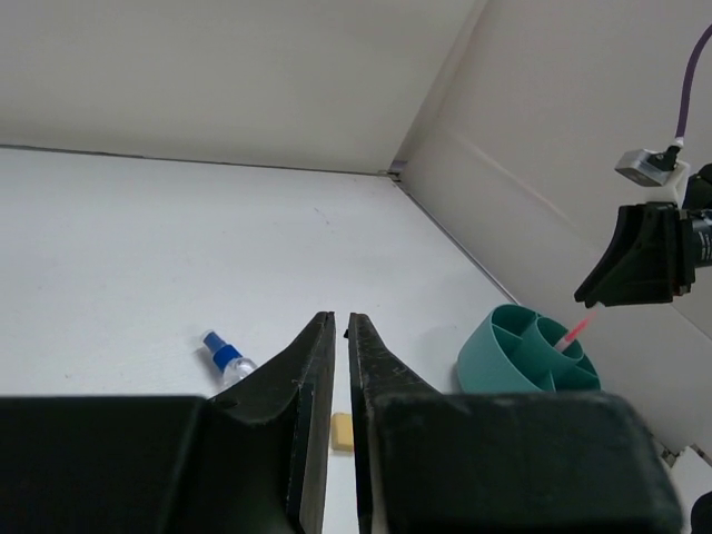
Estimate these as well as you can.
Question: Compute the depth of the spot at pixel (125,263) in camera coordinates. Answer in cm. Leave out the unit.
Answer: 45.4

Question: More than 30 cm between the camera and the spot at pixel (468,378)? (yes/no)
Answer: yes

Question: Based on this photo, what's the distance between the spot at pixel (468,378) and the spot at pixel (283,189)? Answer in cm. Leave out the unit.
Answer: 41.6

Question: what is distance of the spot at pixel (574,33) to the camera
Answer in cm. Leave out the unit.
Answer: 71.2

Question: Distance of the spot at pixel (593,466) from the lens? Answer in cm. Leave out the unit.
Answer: 3.1

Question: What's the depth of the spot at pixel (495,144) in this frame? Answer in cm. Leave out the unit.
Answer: 83.9

